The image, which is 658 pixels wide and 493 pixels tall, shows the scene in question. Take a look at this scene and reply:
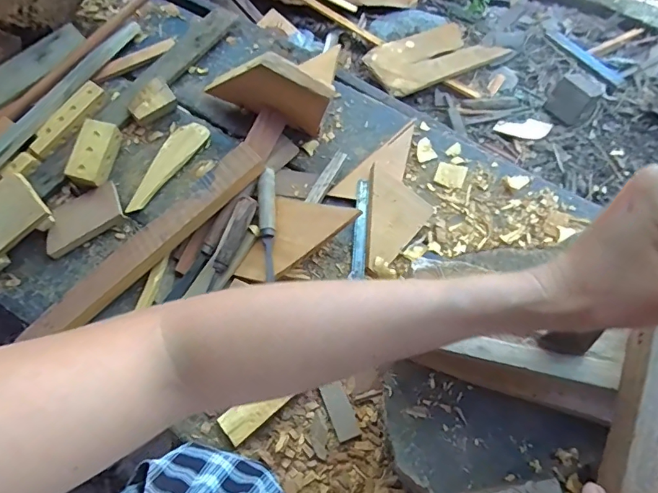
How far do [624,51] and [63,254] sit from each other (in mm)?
1672

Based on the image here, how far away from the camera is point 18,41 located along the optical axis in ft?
2.729

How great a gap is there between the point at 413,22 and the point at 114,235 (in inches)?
49.38

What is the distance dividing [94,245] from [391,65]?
104.4cm

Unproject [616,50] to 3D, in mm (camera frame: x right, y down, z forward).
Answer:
(919, -628, 1467)

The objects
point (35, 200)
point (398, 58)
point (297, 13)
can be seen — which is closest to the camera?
point (35, 200)

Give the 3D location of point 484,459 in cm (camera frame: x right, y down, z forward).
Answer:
(15.6, 21.4, 46.1)

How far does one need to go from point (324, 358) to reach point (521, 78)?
1.509 m

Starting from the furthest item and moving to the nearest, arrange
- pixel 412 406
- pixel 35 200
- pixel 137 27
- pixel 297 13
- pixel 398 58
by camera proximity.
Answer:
pixel 297 13 > pixel 398 58 > pixel 137 27 > pixel 35 200 > pixel 412 406

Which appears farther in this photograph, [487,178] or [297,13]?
[297,13]

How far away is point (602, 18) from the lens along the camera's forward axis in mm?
1524

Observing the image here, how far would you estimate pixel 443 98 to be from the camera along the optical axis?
1469mm

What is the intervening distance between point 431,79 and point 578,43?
530mm

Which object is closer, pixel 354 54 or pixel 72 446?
pixel 72 446

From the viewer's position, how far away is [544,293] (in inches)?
9.72

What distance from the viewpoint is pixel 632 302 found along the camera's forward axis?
0.733 ft

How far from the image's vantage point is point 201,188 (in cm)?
72.7

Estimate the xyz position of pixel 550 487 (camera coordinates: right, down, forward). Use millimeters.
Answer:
(202, 220, 417)

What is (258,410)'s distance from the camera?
64.3cm

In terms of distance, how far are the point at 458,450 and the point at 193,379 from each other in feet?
1.080

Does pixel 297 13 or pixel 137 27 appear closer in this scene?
pixel 137 27

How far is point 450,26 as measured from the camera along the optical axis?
5.033 ft

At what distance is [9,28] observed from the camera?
79.8cm
